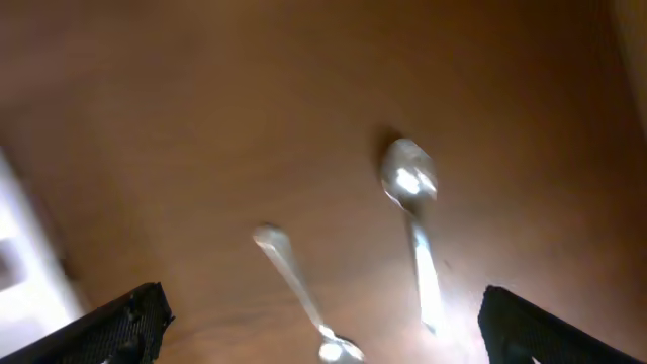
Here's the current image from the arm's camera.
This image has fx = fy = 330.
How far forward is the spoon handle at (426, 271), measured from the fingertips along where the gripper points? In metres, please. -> Something like 0.183 m.
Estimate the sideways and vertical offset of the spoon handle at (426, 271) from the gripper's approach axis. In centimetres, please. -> It's 10.2 cm right and 14.2 cm down in the gripper's frame.
